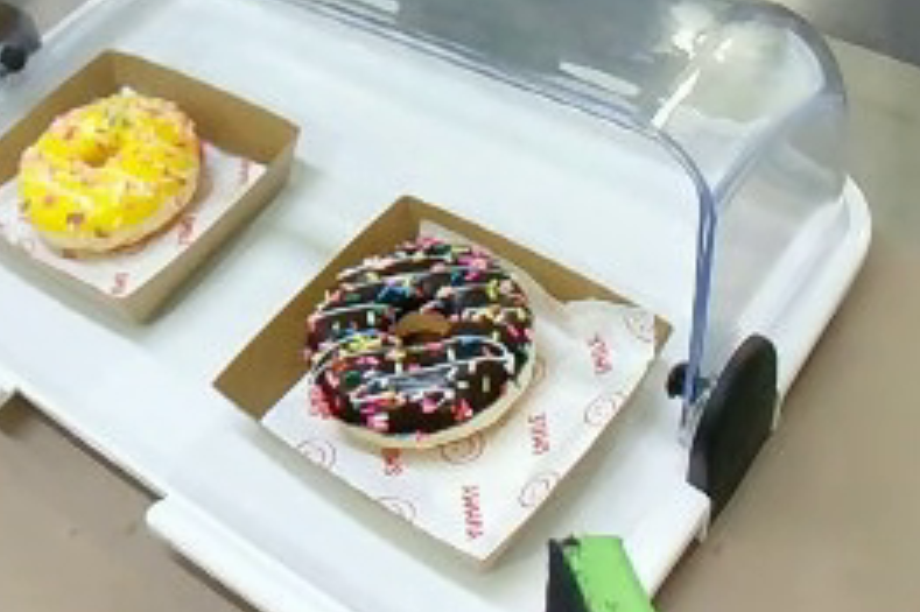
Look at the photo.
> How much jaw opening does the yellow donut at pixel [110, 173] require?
9.3 centimetres.
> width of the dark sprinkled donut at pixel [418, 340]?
9.1 centimetres.
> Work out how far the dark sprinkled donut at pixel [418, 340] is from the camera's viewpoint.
50.2 centimetres.
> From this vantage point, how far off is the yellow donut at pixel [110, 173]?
61.1 centimetres.
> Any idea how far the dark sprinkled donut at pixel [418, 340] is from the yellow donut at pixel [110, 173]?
18.9 centimetres.
